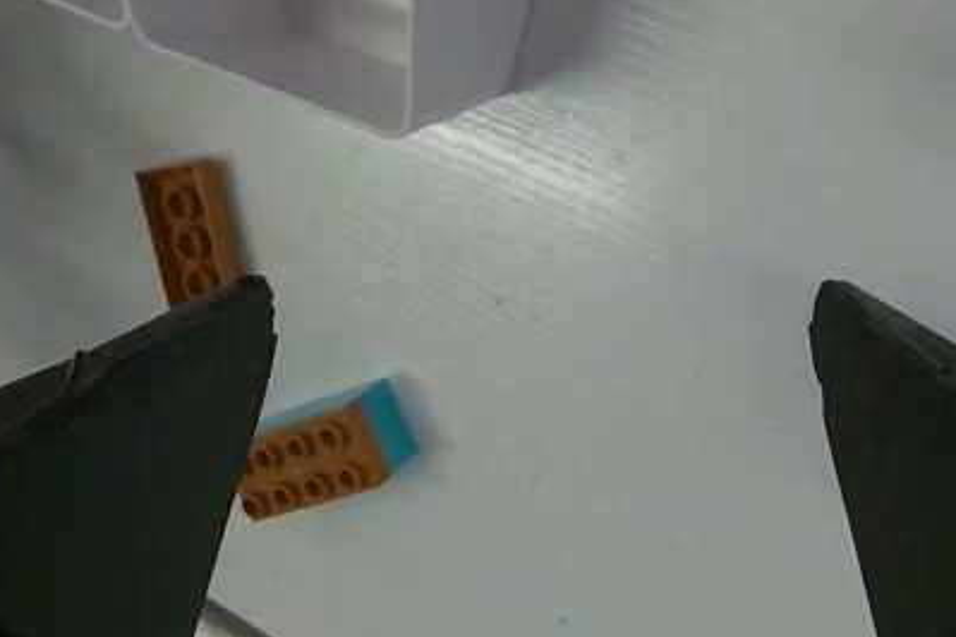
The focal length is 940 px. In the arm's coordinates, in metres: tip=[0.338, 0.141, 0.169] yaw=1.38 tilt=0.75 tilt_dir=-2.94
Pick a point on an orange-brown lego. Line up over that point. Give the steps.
Orange-brown lego: pixel (183, 197)
Spot straight below the gripper: (733, 151)
Gap right in the image ≈ -0.211 m
Gap up in the image ≈ -0.029 m
Image right, in the arm's axes = (cos(yaw), sin(yaw)) = (cos(1.38), sin(1.38)) = (0.190, 0.982)
Image up, in the arm's axes = (-sin(yaw), cos(yaw)) = (-0.982, 0.190)
Move = gap right × image right + gap up × image up = -0.211 × (0.190, 0.982) + (-0.029) × (-0.982, 0.190) = (-0.012, -0.213) m
New position = tip + move = (0.338, 0.141) + (-0.012, -0.213) = (0.326, -0.072) m
Length of the move = √((-0.012)² + (-0.213)²) = 0.213 m
Lined up to begin with (within 0.02 m)? 0.213 ≥ 0.02, so no
